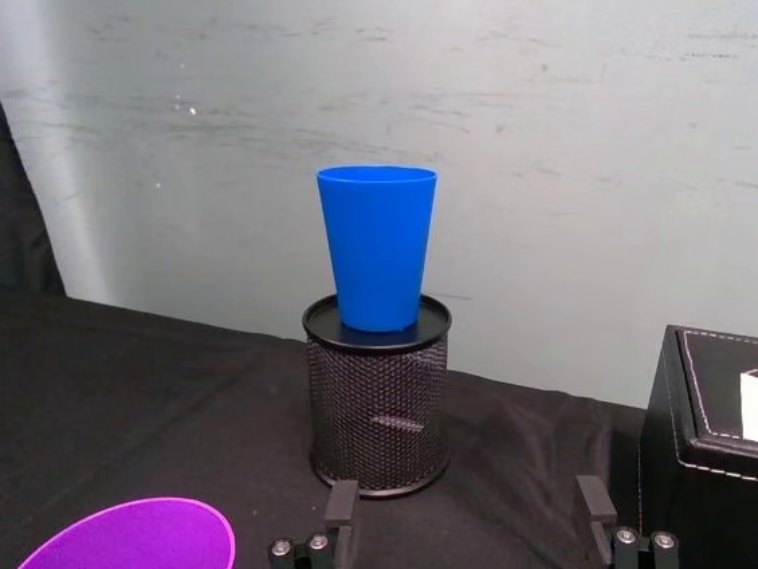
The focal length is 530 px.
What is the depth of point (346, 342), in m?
0.268
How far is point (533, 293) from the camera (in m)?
0.710
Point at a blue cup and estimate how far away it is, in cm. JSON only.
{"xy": [377, 207], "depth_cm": 25.1}
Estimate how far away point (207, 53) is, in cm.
72.1
